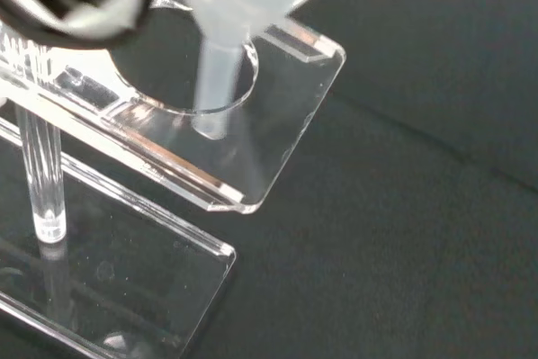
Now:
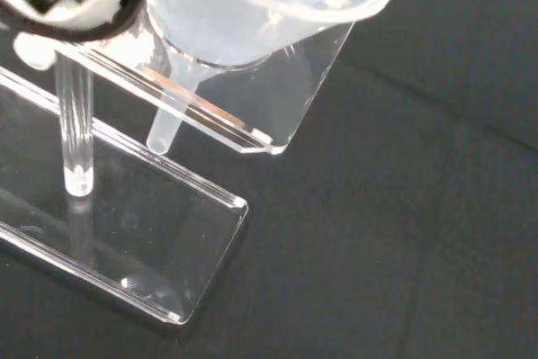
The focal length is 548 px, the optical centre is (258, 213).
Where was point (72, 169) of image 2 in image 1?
[41, 214]
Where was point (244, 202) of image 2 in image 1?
[231, 250]
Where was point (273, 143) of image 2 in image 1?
[244, 201]
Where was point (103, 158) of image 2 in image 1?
[80, 201]
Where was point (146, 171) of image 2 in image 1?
[126, 215]
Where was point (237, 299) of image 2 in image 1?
[221, 358]
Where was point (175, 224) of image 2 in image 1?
[156, 273]
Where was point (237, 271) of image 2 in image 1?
[222, 326]
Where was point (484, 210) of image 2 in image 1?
[492, 260]
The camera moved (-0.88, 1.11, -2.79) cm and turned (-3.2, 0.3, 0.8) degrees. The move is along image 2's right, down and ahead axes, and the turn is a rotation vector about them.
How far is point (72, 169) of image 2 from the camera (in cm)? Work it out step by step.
Same point in image 1: (41, 214)
Lens distortion: small
Corrected for the turn = (41, 214) rotated by (3.2, -0.3, -0.8) degrees = (37, 186)
Disparity in x = 37 − 72 = -35 px
Pixels from centre = 37 − 258 = -221 px
Depth = (focal length × move right − pixels from centre × move ahead) ÷ disparity = (548 × (-0.88) − (-221) × (-2.79)) ÷ (-35) = (-482.24 − 616.59) ÷ (-35) = -1098.83 ÷ (-35) = 31.4 cm
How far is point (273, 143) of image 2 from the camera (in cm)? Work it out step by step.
Same point in image 1: (244, 201)
Lens distortion: small
Corrected for the turn = (244, 201) rotated by (3.2, -0.3, -0.8) degrees = (241, 171)
Disparity in x = 241 − 273 = -32 px
Pixels from centre = 241 − 258 = -17 px
Depth = (focal length × move right − pixels from centre × move ahead) ÷ disparity = (548 × (-0.88) − (-17) × (-2.79)) ÷ (-32) = (-482.24 − 47.43) ÷ (-32) = -529.67 ÷ (-32) = 16.6 cm
